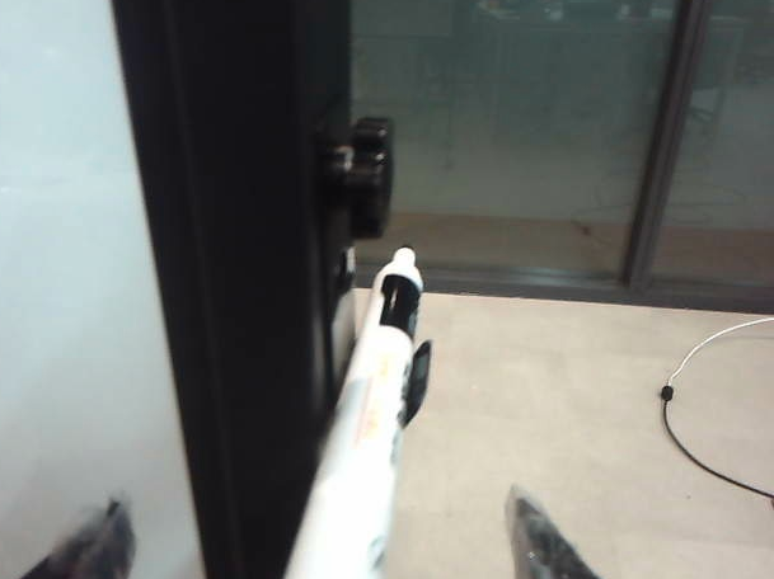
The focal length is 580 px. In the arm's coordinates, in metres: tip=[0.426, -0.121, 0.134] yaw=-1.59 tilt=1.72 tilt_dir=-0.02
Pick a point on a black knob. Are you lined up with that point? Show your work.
Black knob: at (362, 173)
Where the gripper would land if lowered vertically: (320, 509)
Error right in the image ≈ 0.006 m
Error up in the image ≈ 0.019 m
Image right, in the arm's axes = (cos(yaw), sin(yaw)) = (cos(-1.59), sin(-1.59)) = (-0.019, -1.000)
Image up, in the arm's axes = (-sin(yaw), cos(yaw)) = (1.000, -0.019)
Move = error right × image right + error up × image up = 0.006 × (-0.019, -1.000) + 0.019 × (1.000, -0.019) = (0.019, -0.006) m
Target = tip + move = (0.426, -0.121) + (0.019, -0.006) = (0.445, -0.127) m
Distance to move = √(0.019² + (-0.006)²) = 0.01992 m
Lined up (within 0.02 m)? 0.01992 < 0.02, so yes
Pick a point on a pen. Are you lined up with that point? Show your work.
Pen: at (365, 455)
Where the gripper would land if lowered vertically: (320, 509)
Error right in the image ≈ 0.008 m
Error up in the image ≈ 0.008 m
Image right, in the arm's axes = (cos(yaw), sin(yaw)) = (cos(-1.59), sin(-1.59)) = (-0.019, -1.000)
Image up, in the arm's axes = (-sin(yaw), cos(yaw)) = (1.000, -0.019)
Move = error right × image right + error up × image up = 0.008 × (-0.019, -1.000) + 0.008 × (1.000, -0.019) = (0.008, -0.008) m
Target = tip + move = (0.426, -0.121) + (0.008, -0.008) = (0.434, -0.129) m
Distance to move = √(0.008² + (-0.008)²) = 0.011 m
Lined up (within 0.02 m)? 0.011 < 0.02, so yes
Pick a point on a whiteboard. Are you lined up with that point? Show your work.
Whiteboard: at (50, 236)
Where the gripper would land if lowered vertically: (320, 509)
Error right in the image ≈ -0.057 m
Error up in the image ≈ 0.035 m
Image right, in the arm's axes = (cos(yaw), sin(yaw)) = (cos(-1.59), sin(-1.59)) = (-0.019, -1.000)
Image up, in the arm's axes = (-sin(yaw), cos(yaw)) = (1.000, -0.019)
Move = error right × image right + error up × image up = -0.057 × (-0.019, -1.000) + 0.035 × (1.000, -0.019) = (0.036, 0.056) m
Target = tip + move = (0.426, -0.121) + (0.036, 0.056) = (0.462, -0.065) m
Distance to move = √(0.036² + 0.056²) = 0.067 m
Lined up (within 0.02 m)? 0.067 ≥ 0.02, so no
